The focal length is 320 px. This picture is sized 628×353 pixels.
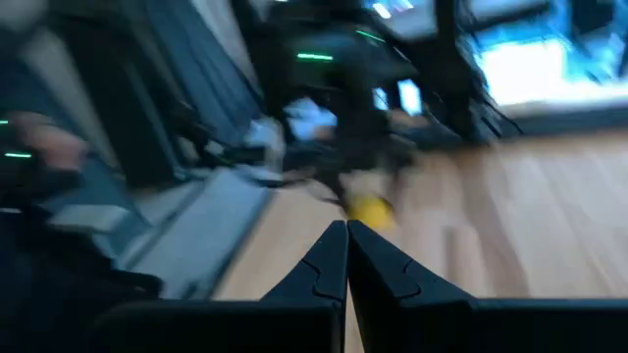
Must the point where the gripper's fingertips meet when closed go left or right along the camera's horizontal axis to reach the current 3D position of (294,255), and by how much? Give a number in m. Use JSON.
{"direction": "left", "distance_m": 0.050}

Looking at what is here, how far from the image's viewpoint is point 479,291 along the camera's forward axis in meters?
0.362

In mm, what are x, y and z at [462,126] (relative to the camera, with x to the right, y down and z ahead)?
(272, -95, 603)

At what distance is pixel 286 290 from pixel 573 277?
41.5 cm

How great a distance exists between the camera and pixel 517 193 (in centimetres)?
47.2

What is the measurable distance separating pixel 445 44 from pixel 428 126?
0.613 ft

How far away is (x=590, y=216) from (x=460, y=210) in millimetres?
154

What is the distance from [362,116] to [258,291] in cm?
30.0

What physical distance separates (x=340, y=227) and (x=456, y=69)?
0.538 meters

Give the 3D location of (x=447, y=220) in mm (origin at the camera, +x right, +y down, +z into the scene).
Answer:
(188, 65, 465)

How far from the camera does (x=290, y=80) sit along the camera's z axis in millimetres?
242

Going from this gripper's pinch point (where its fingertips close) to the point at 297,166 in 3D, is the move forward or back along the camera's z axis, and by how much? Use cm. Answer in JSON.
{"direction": "forward", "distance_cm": 21.9}

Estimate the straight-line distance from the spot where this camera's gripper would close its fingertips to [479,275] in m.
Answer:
0.341

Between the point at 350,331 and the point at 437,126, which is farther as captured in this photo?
the point at 437,126

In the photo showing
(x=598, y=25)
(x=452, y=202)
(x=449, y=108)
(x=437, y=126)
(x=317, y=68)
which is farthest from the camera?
(x=598, y=25)

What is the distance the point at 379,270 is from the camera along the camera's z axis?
0.226ft

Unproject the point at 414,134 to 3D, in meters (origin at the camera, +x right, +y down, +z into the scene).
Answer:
(0.198, -0.086, 0.664)

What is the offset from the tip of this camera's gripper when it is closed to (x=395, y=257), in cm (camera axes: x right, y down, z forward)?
(0.7, 0.1, -3.4)

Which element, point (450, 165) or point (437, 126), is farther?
point (437, 126)

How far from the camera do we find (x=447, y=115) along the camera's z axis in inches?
23.97

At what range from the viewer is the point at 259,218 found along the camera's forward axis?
593 mm

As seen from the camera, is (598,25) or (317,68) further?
(598,25)

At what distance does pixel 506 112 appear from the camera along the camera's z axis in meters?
0.649

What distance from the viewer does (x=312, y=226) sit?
533mm

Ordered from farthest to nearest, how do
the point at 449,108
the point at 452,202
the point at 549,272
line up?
the point at 449,108, the point at 452,202, the point at 549,272

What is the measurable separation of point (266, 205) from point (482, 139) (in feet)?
1.414

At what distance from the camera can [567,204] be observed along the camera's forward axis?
16.93 inches
